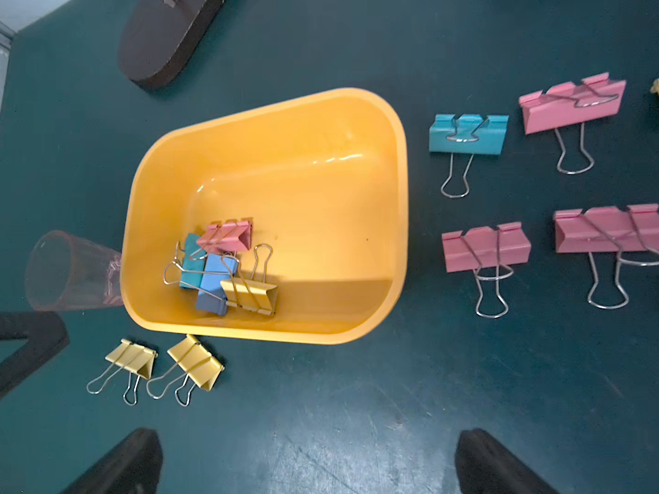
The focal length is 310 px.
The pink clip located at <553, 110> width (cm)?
2.9 centimeters.

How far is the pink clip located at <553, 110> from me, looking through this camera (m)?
0.215 meters.

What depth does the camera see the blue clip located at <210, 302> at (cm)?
29.6 centimeters.

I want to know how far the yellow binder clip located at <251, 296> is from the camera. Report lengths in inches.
10.8 inches.

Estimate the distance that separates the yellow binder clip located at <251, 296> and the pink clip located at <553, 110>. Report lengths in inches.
10.1 inches.

